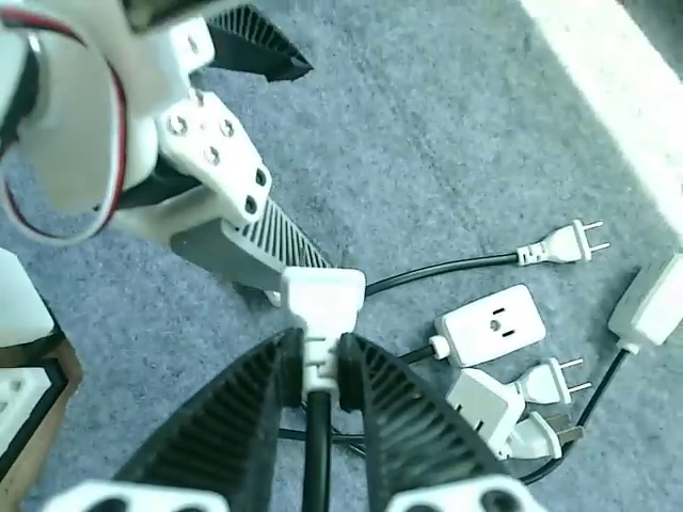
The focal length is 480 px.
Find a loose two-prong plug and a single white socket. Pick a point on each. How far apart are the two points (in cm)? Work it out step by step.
Loose two-prong plug: at (556, 248), depth: about 27.3 cm
Single white socket: at (486, 324), depth: about 24.5 cm
Gap in the image plane: about 6.2 cm
Depth gap = 27.3 - 24.5 = 2.8 cm
Straight-line distance = sqrt(gap in the image plane^2 + depth gap^2) = sqrt(6.2^2 + 2.8^2) = 6.8 cm
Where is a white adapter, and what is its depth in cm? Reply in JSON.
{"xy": [650, 305], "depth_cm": 25.7}
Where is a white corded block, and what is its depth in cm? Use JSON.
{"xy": [321, 305], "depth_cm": 12.9}
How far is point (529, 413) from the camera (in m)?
0.251
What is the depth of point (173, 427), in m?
0.088
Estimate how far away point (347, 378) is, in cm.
12.0
